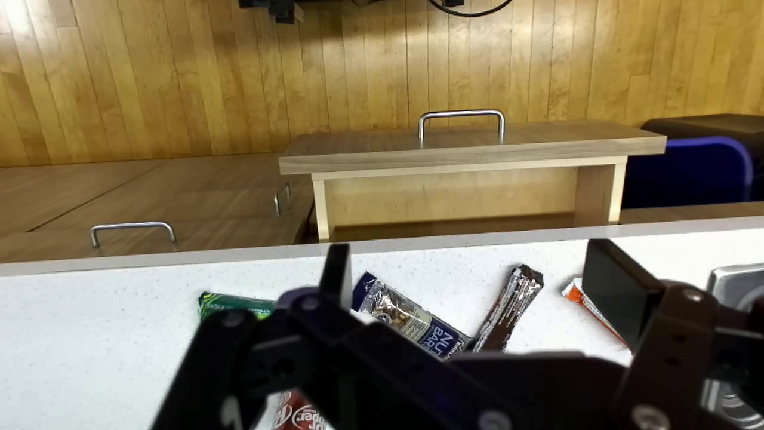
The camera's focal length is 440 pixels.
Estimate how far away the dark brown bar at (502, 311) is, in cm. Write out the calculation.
Actual size: about 3.0 cm
Opposite edges: (493, 306), (518, 320)
Apparent size = sqrt((518 - 493)^2 + (320 - 306)^2) = 29 px
Distance from the camera = focal length * actual size / apparent size = 440 * 3.0 / 29 = 45.5 cm
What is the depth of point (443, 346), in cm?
48.3
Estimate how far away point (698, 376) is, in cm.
7.7
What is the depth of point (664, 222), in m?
0.501
